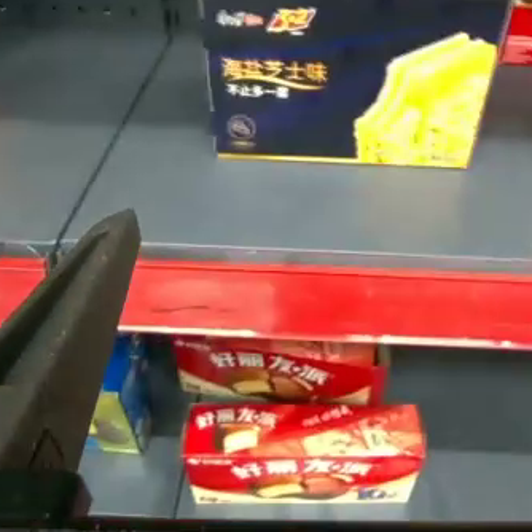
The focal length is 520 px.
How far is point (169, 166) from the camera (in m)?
0.33
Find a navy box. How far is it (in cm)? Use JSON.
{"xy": [351, 54], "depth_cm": 29.5}
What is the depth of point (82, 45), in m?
0.45
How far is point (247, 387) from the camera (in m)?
0.66
